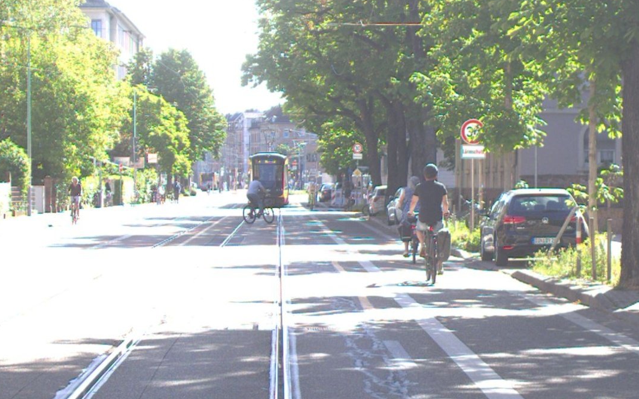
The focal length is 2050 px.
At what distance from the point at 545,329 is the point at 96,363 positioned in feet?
20.0

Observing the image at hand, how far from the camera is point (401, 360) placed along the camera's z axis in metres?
17.7

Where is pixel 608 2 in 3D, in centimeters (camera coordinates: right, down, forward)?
(372, -252, 2644)

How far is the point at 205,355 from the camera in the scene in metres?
17.3

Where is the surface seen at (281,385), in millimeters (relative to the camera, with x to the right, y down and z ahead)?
(-274, 1341, 14860)

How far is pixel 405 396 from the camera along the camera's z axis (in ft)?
47.0

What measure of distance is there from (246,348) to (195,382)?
2.97m

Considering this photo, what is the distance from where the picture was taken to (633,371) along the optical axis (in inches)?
663

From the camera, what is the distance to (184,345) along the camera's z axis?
18578mm

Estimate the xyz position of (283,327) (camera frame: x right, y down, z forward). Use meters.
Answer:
(-0.36, 1.28, 20.50)

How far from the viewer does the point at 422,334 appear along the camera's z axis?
20.1 m

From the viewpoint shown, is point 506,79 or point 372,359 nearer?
point 372,359

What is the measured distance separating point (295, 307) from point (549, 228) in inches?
575

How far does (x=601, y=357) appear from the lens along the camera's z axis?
708 inches

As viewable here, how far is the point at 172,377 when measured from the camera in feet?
50.5

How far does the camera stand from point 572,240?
38154 mm

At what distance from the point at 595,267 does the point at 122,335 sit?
1367 centimetres

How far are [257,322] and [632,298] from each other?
589 centimetres

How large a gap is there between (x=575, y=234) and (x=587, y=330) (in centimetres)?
1715
